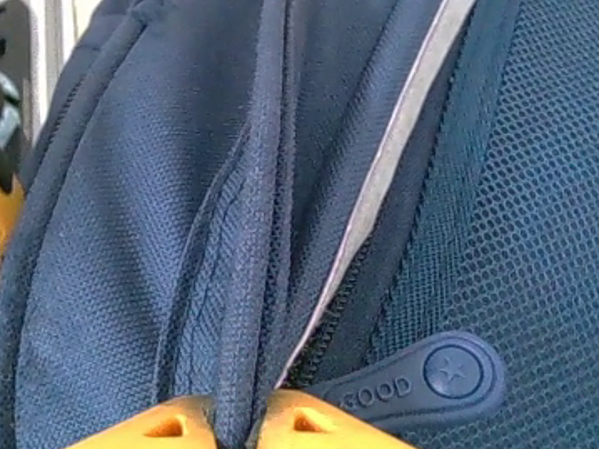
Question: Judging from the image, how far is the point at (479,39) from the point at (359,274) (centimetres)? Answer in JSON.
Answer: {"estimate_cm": 6.1}

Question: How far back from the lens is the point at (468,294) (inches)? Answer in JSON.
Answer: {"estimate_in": 5.2}

